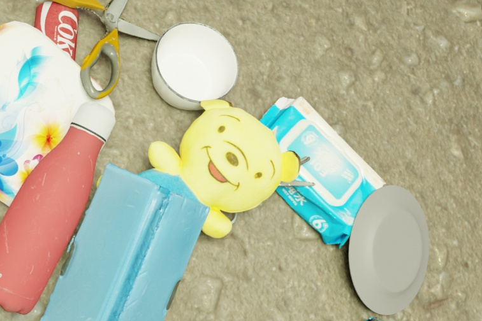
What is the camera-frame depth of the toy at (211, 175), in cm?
70.9
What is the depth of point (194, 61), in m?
0.742
